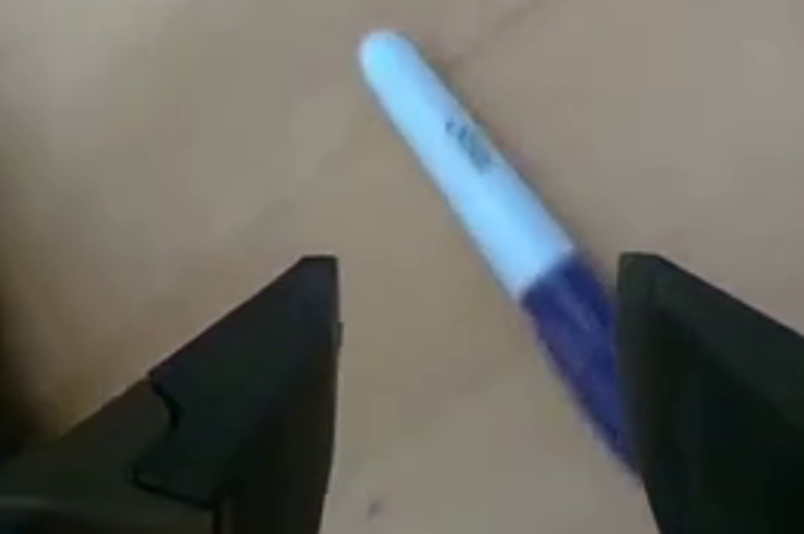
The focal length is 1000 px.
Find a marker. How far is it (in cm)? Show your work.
Location: (526, 250)
Edges: (485, 258), (549, 215)
Apparent span = √((549 − 485)² + (258 − 215)²) = 77 px
Actual span ≈ 1.3 cm
Depth = focal length × actual span ÷ apparent span = 1000 × 1.3 ÷ 77 = 16.9 cm
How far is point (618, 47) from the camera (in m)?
0.169
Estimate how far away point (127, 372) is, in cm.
21.2
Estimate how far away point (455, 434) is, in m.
0.177
